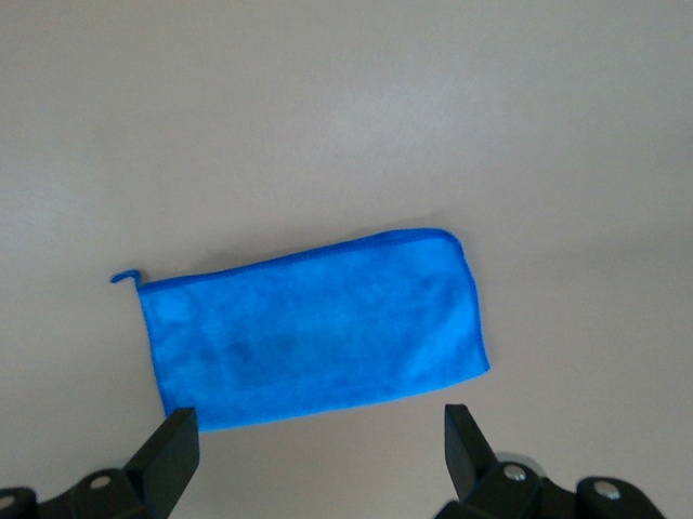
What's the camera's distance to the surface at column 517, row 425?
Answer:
The z-distance from the camera to the surface at column 517, row 425 is 0.390 meters.
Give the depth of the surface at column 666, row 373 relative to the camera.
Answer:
In camera coordinates, the surface at column 666, row 373 has a depth of 0.380 meters.
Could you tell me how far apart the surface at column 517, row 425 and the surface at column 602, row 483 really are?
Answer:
The 3D distance between the surface at column 517, row 425 and the surface at column 602, row 483 comes to 0.326 meters.
